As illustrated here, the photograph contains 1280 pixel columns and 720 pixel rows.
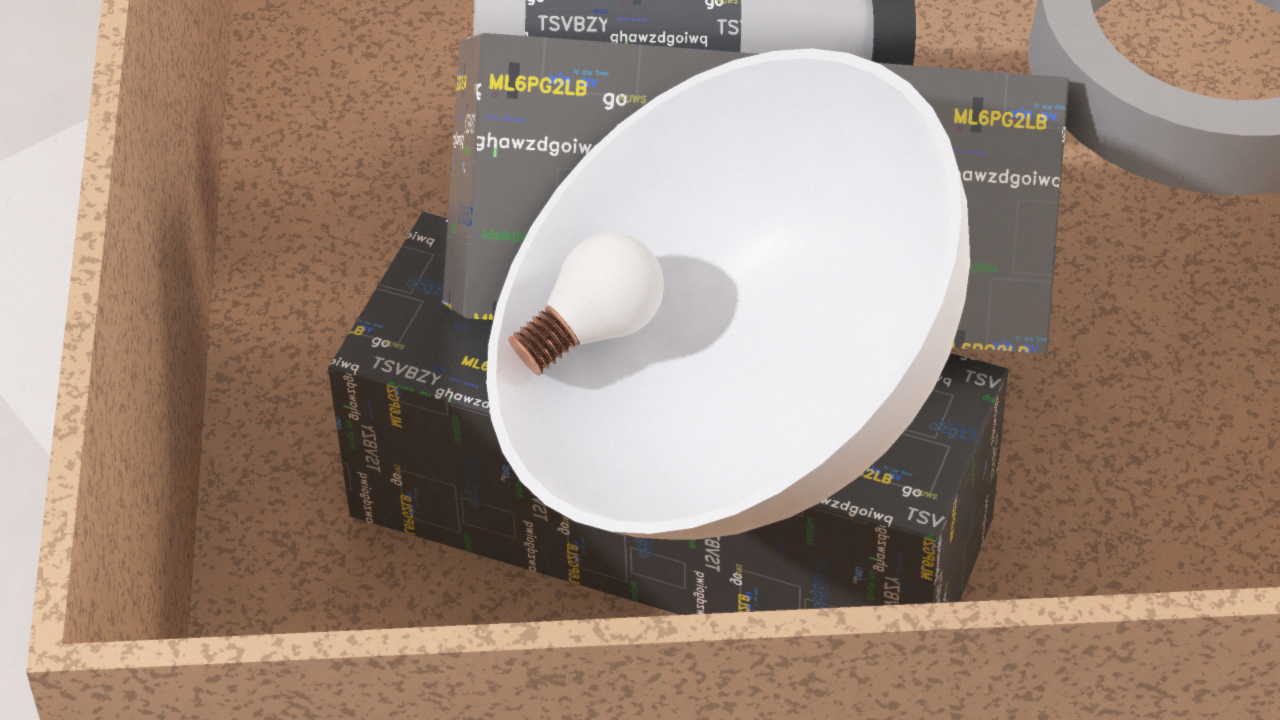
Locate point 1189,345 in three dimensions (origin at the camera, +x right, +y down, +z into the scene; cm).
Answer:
(17.6, -0.5, 97.6)

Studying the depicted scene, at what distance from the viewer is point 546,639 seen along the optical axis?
697 millimetres

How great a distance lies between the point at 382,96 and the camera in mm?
1061

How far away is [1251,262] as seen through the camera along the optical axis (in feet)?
3.280

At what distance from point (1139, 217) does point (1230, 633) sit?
0.333m

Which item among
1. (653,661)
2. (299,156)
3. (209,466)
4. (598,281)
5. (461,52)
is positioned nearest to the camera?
(653,661)

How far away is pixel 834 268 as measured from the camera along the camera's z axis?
2.711 feet

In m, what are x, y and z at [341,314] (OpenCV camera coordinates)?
(-0.097, -0.015, 0.993)

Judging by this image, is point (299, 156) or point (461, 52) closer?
point (461, 52)

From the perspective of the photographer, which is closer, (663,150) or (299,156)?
(663,150)

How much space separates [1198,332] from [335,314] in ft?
0.917

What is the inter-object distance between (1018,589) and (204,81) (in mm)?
317

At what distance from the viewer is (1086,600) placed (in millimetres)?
701

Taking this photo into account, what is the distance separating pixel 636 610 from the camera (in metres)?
0.910

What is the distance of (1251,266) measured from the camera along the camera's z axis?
39.31 inches

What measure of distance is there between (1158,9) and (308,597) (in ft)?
1.258

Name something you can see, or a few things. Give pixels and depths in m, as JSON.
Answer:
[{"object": "bulb", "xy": [593, 299], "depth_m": 0.809}]

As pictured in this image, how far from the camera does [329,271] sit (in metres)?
1.006
